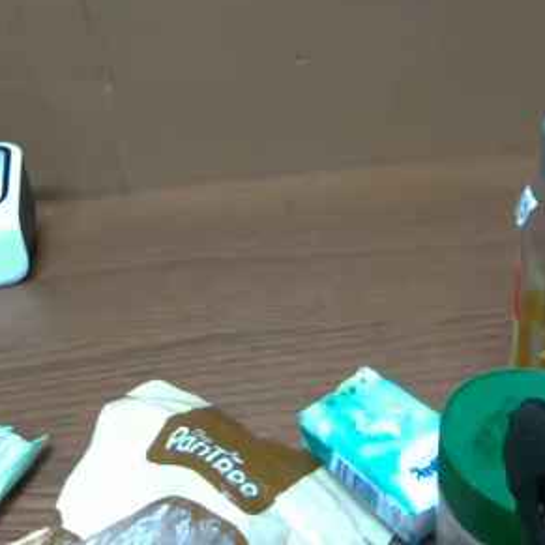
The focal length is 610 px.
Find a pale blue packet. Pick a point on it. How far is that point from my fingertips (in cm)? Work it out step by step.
Where the fingertips would meet: at (214, 428), depth ≈ 9.5 cm
Pale blue packet: at (368, 429), depth ≈ 28.6 cm
Ahead = object depth - fingertip depth = 28.6 - 9.5 = 19.1 cm
Right of the fingertips ≈ 7.2 cm
Down from the fingertips ≈ 7.1 cm
Distance = √(ahead² + right² + down²) = √(19.1² + 7.2² + 7.1²) = 21.6 cm
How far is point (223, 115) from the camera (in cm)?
60.8
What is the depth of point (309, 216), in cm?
54.1
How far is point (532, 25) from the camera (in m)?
0.546
